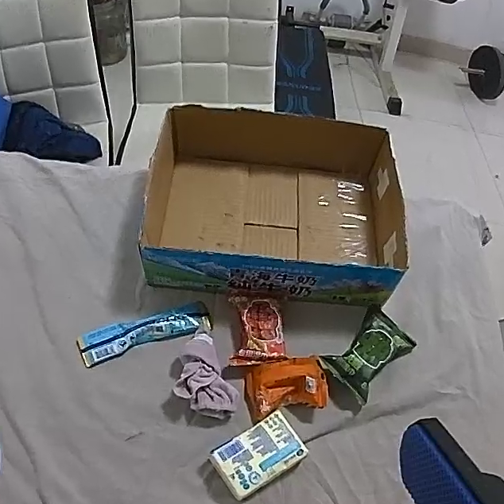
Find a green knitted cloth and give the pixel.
not in this picture
